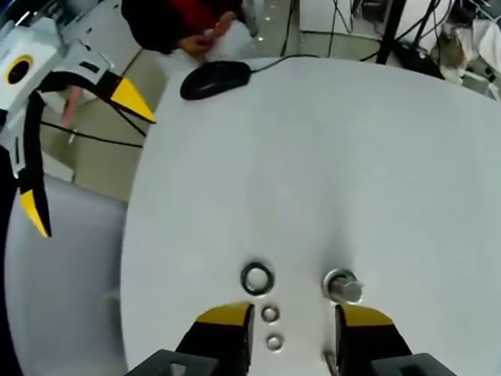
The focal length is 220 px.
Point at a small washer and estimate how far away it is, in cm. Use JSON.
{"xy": [253, 288], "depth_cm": 21.5}
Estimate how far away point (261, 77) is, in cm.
29.2
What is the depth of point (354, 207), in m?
0.233
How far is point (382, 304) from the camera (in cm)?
20.4
